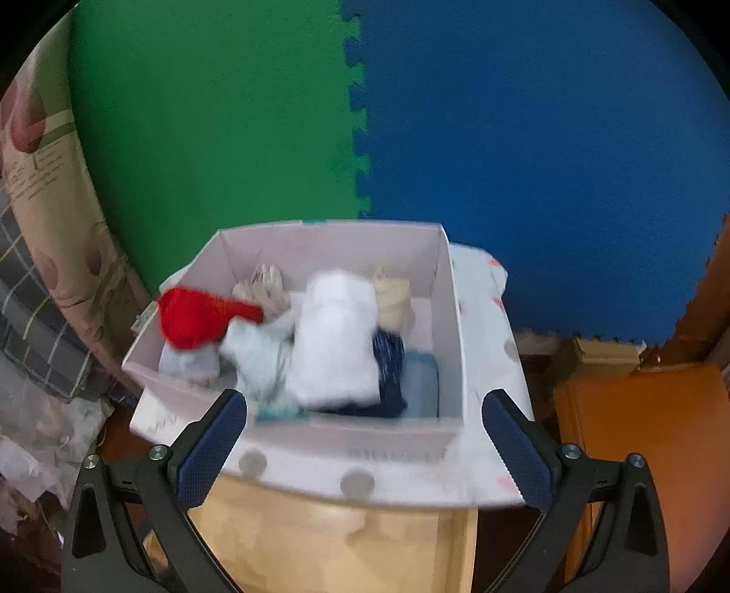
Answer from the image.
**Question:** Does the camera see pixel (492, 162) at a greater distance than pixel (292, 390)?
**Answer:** Yep

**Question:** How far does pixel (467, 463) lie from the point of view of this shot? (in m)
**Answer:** 0.227

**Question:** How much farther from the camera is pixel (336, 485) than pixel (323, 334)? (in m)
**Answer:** 0.044

